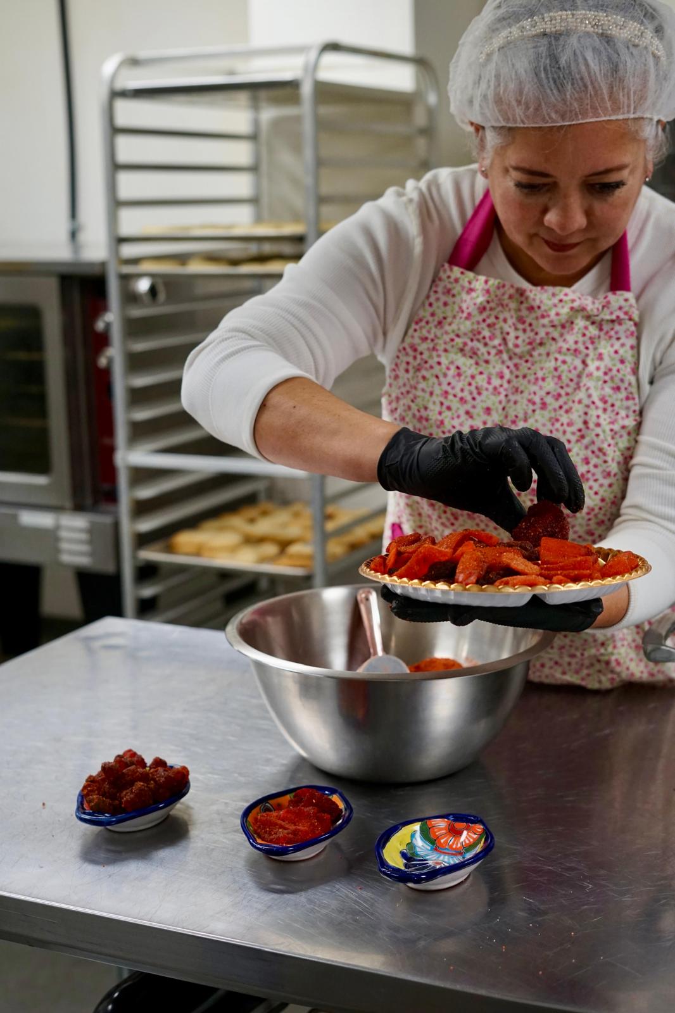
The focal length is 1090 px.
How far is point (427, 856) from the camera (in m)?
1.043
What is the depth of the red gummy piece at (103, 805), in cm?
112.8
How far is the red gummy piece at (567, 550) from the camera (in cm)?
112.9
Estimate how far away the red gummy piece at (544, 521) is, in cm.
120.5
